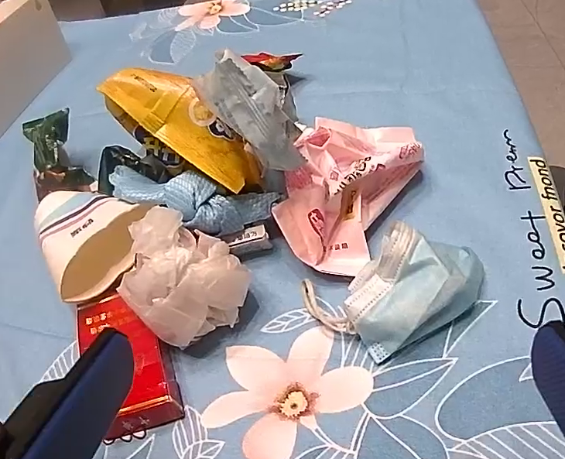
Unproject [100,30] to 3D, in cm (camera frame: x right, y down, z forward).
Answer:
(-28.9, -29.8, 65.2)

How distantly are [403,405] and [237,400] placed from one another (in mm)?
93

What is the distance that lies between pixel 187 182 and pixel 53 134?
171 millimetres

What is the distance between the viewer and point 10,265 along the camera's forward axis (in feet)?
1.206

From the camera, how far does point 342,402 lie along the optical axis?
0.816 feet

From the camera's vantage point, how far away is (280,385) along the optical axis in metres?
0.263

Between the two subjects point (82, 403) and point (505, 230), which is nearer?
point (82, 403)

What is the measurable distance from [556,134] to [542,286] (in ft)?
2.660

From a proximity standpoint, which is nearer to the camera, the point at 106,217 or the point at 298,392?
the point at 298,392

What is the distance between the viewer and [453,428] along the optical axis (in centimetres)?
22.5

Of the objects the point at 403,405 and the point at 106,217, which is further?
the point at 106,217

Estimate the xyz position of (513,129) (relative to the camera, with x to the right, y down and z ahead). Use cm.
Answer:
(18.9, -8.1, 35.2)

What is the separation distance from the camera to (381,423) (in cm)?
23.7

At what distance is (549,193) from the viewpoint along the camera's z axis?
0.998ft

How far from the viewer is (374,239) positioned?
0.314 meters

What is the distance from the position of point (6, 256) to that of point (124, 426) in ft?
0.707

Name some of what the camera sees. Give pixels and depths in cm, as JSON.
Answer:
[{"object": "face mask", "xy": [414, 291], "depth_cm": 24.5}, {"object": "white plastic bag", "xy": [186, 283], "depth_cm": 25.0}]

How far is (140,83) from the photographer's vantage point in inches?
11.28
